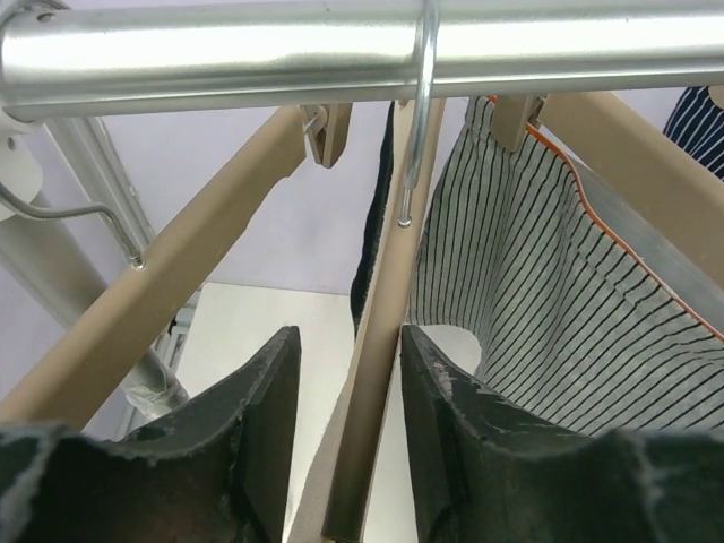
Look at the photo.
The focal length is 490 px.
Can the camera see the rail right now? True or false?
True.
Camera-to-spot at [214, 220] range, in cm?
About 17.6cm.
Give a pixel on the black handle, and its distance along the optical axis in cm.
No black handle in view, so I can't say.
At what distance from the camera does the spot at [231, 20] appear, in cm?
About 9.4cm.
